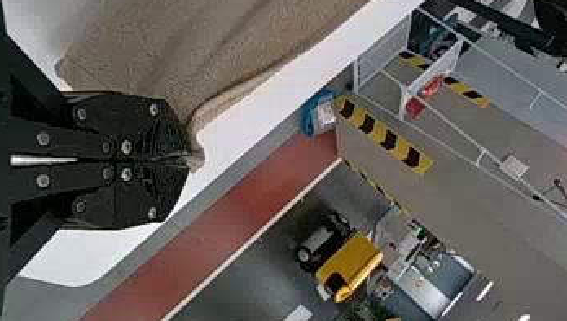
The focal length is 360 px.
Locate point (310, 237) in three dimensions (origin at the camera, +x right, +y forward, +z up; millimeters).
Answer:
(330, 4246, -919)

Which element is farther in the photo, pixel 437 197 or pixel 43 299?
pixel 437 197

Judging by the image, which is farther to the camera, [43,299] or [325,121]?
[325,121]

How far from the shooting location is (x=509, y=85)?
2228 millimetres

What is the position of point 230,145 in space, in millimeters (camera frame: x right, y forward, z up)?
(-94, 646, 27)

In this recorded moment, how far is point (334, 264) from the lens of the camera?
3905mm

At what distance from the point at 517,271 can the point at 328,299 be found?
6.523 m

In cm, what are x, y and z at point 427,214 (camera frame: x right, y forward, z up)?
(104.3, 248.9, -38.8)

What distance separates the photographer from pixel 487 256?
221.4 cm

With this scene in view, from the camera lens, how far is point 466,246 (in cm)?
236.5

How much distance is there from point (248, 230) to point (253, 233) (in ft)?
0.426

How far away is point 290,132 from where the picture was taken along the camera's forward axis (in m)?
2.454

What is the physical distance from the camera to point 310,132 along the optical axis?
235.1cm

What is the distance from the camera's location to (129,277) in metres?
2.227

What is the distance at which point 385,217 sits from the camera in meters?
6.587

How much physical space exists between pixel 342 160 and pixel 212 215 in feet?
4.749

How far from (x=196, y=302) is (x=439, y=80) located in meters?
2.657

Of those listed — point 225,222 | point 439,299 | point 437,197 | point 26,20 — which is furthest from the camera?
point 439,299

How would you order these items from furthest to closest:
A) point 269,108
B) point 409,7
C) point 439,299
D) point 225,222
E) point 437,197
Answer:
point 439,299 → point 225,222 → point 437,197 → point 409,7 → point 269,108

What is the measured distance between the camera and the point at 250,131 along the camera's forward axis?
0.657m

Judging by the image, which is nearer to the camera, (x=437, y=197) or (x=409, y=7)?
(x=409, y=7)

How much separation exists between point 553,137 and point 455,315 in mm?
9936
